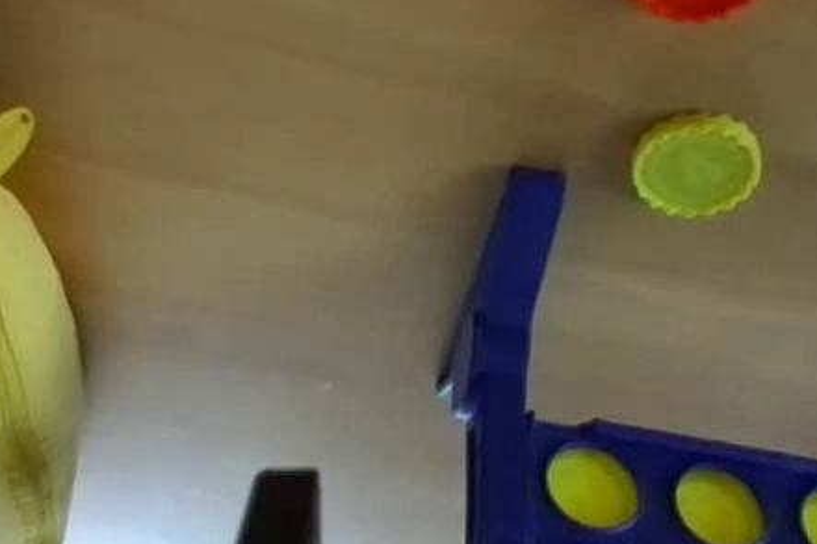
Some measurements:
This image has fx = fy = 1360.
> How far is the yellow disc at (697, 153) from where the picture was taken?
Around 34.2 cm
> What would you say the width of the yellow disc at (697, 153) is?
Around 3.2 cm
